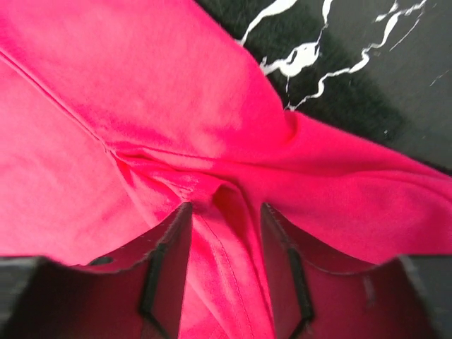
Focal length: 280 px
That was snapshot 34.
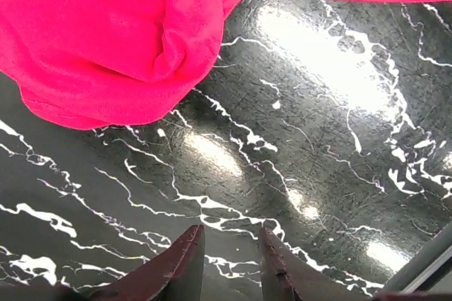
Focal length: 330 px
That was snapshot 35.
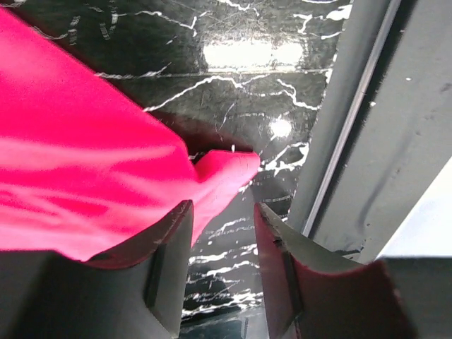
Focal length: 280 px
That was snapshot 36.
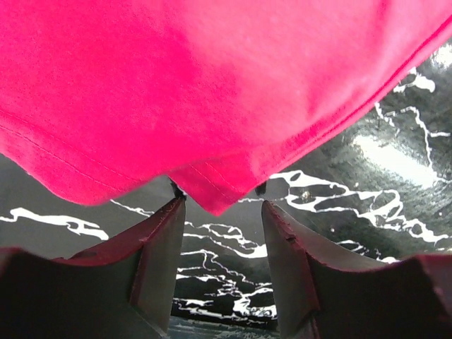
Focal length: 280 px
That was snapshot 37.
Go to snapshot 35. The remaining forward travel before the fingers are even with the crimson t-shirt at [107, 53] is 4.3 inches.
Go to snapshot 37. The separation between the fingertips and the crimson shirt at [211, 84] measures 2.7 inches.
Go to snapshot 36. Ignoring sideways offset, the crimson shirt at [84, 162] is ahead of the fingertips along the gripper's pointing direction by 1.1 inches.
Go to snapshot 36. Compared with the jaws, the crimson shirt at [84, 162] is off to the left.
